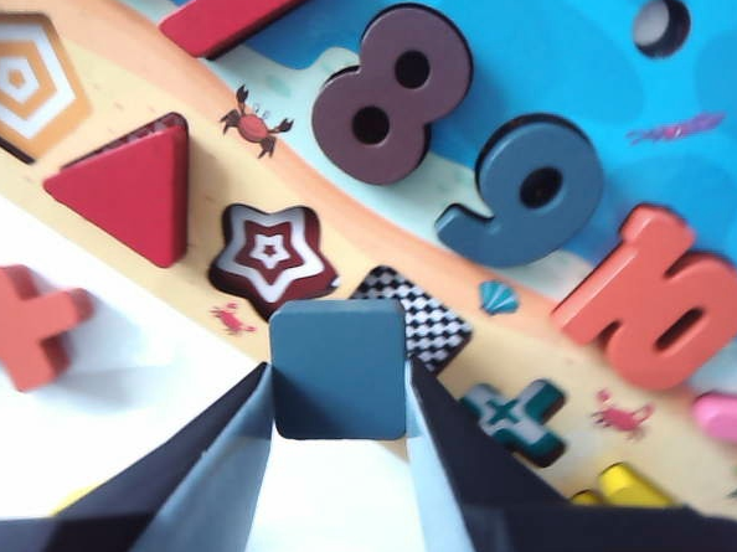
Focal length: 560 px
Operator: Could you check which is nearer to the camera, the cross cut-out @ <513, 417> or the cube @ <338, 369>?
A: the cross cut-out B: the cube
Robot: B
Operator: Tell me how far into the scene the star cut-out @ <268, 257> sits, measured from the camera.
A: 73 millimetres B: 108 millimetres C: 159 millimetres
Robot: C
Operator: what depth is the spot at <196, 522> at
A: 72 millimetres B: 48 millimetres
Robot: A
